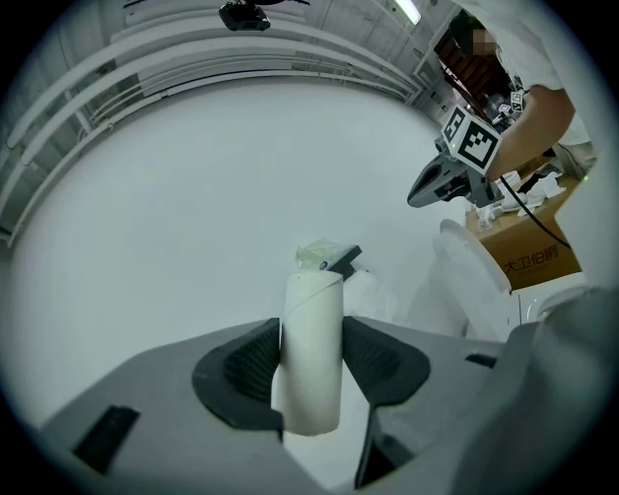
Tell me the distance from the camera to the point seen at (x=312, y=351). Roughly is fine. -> 97 mm
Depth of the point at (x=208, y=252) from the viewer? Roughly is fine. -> 360 mm
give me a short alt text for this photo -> Gripper holding a white roll near a white surface
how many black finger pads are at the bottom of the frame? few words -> Two pads
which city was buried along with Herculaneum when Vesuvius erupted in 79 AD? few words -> Pompeii
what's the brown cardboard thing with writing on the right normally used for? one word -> Storage
